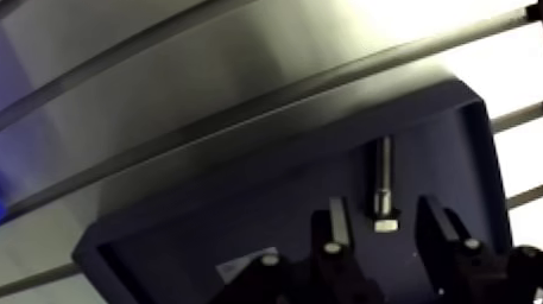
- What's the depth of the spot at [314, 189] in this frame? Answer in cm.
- Estimated at 22.0 cm.
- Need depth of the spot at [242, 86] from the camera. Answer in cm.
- Somewhere near 20.5 cm.
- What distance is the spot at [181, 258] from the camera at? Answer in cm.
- 24.1 cm.
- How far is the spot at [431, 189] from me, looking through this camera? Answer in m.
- Estimated at 0.217 m.
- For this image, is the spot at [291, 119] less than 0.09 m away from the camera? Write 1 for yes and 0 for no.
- 0
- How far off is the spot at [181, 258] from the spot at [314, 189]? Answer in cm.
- Straight line: 8.3 cm.
